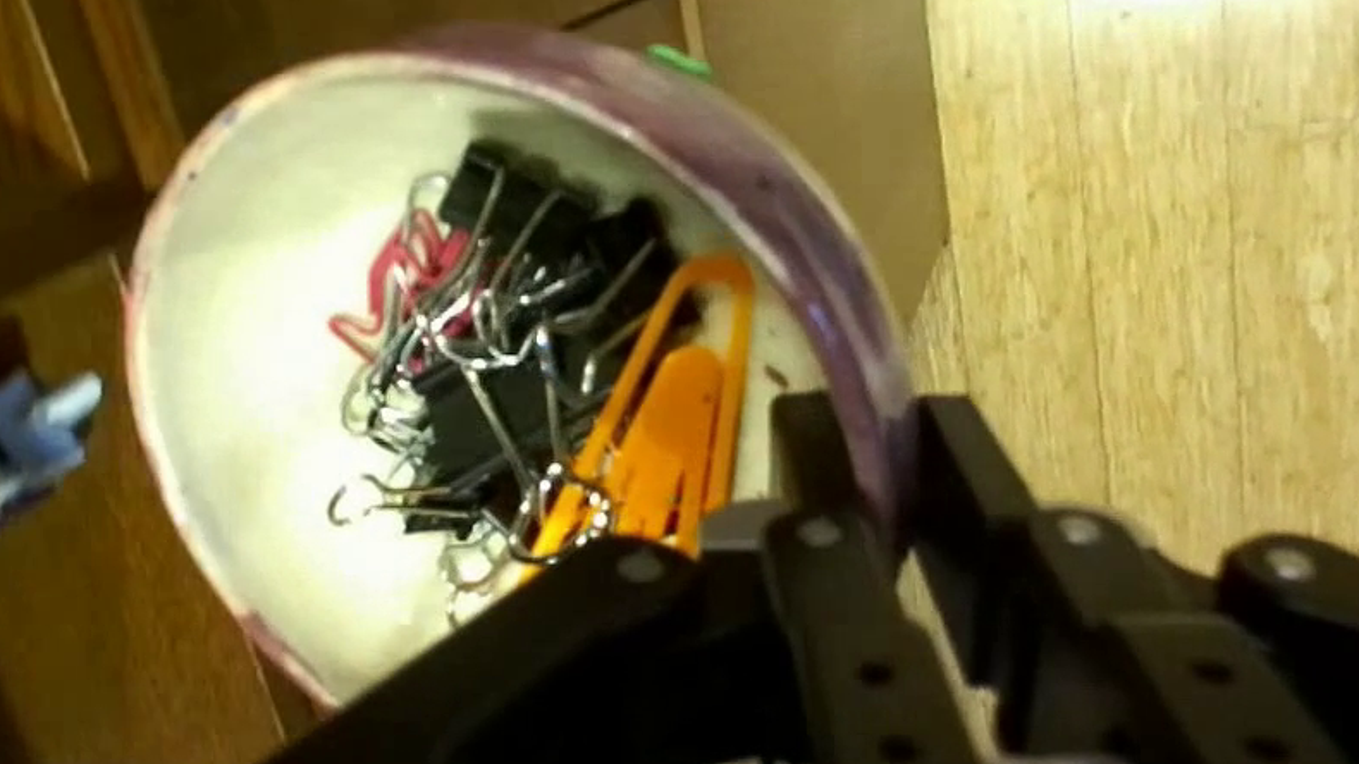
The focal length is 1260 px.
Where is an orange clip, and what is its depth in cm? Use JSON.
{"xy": [668, 436], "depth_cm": 17.3}
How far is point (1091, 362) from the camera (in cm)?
134.1
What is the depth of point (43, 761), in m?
0.360
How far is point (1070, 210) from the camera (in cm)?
128.3
